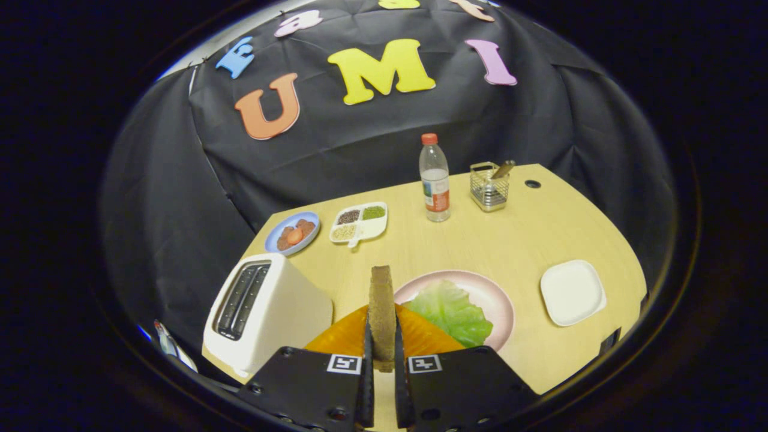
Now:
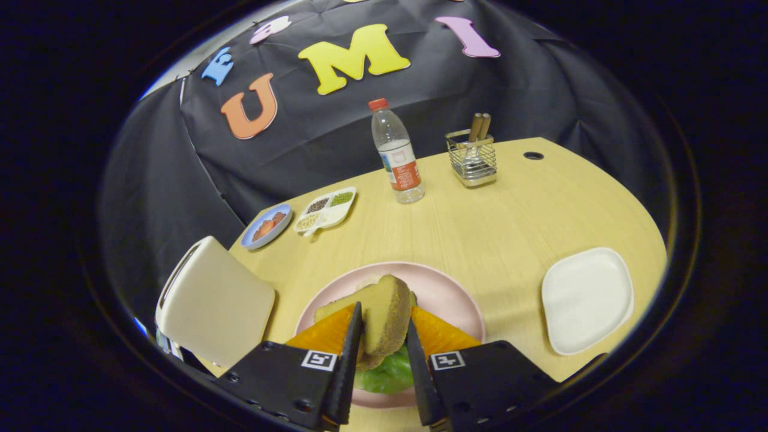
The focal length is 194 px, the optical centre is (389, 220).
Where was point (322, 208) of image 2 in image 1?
[355, 220]
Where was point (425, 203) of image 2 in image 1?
[452, 223]
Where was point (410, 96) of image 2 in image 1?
[431, 118]
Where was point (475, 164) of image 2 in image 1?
[490, 192]
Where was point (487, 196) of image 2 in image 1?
[499, 219]
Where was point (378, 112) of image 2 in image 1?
[428, 147]
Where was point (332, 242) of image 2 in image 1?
[374, 253]
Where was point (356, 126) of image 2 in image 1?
[379, 141]
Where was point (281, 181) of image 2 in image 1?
[297, 186]
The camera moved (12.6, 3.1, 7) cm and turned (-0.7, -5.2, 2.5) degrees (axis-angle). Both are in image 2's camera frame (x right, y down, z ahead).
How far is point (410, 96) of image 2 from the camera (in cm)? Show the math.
Same point in image 1: (431, 118)
Lens distortion: too large to triangulate
Estimated depth ~ 54.8 cm
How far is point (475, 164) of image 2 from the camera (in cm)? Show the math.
Same point in image 1: (490, 192)
Lens distortion: too large to triangulate
Estimated depth ~ 34.2 cm
